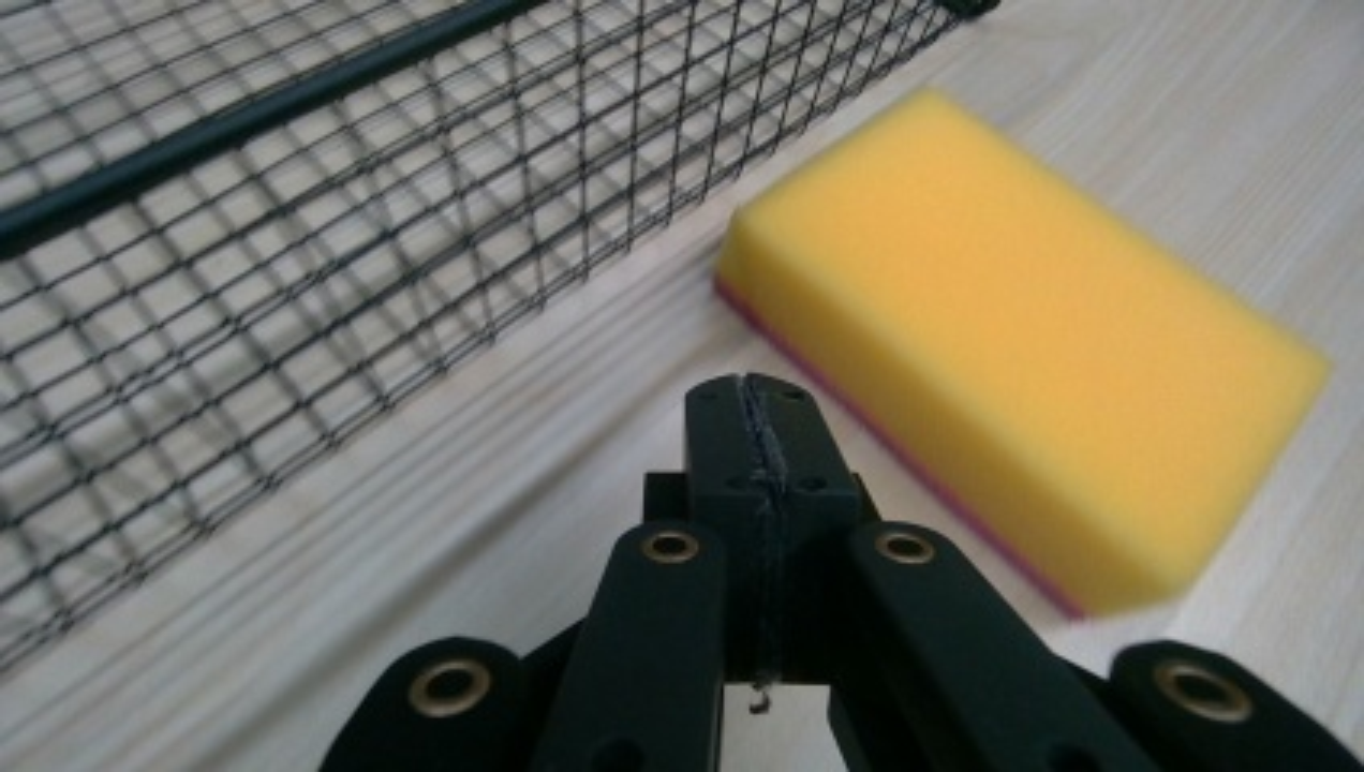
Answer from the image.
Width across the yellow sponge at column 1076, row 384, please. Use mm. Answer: 72 mm.
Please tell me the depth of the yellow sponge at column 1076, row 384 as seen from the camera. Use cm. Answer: 13.4 cm.
